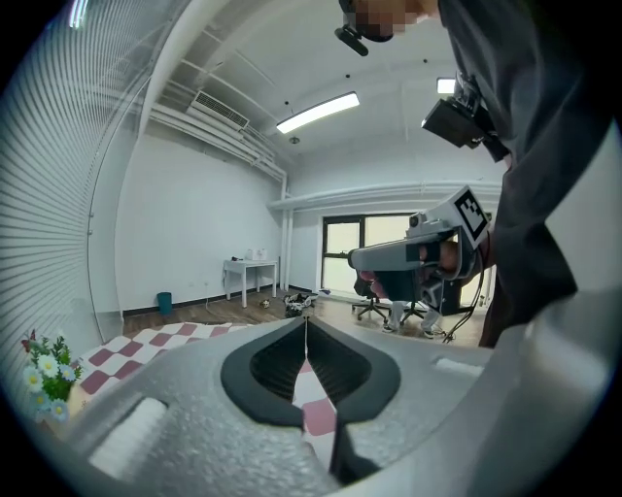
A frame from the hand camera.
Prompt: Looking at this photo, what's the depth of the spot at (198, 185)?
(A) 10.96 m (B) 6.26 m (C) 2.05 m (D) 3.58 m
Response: (C)

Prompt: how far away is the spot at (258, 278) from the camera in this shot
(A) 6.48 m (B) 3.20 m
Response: (B)

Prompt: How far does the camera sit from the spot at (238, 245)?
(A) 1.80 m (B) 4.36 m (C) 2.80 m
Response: (C)

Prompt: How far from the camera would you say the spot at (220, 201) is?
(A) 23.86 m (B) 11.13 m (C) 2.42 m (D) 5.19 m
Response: (C)

